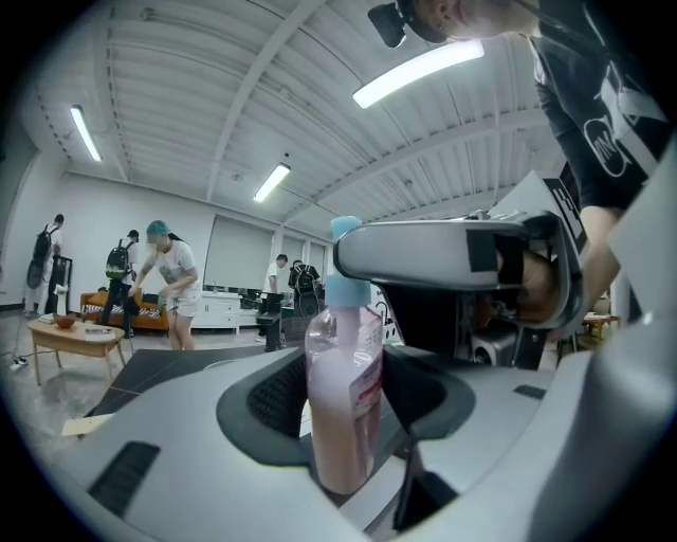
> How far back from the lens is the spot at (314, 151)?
The camera sees the spot at (314, 151) at a depth of 193cm.
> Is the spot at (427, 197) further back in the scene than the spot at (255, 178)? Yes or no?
Yes
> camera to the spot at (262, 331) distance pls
The photo places the spot at (262, 331) at a depth of 282cm.
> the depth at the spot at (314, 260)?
The spot at (314, 260) sits 487cm from the camera.
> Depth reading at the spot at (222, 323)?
The camera sees the spot at (222, 323) at a depth of 250cm.
